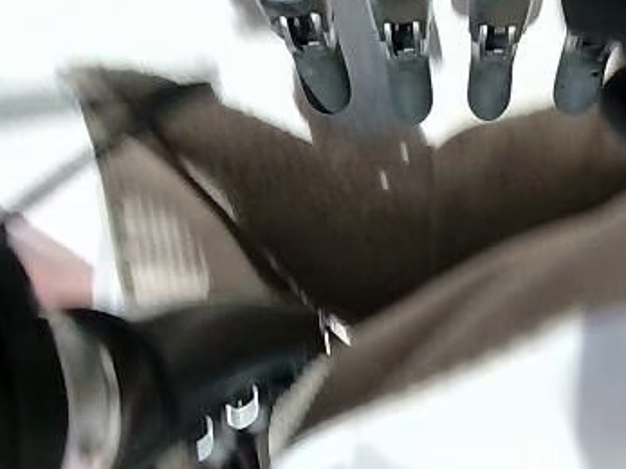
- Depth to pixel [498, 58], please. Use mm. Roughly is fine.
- 163 millimetres from the camera.
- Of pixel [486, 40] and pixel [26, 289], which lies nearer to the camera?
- Pixel [26, 289], I think.
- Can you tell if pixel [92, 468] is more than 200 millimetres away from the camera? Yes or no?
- no
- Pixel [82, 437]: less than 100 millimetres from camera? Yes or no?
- no
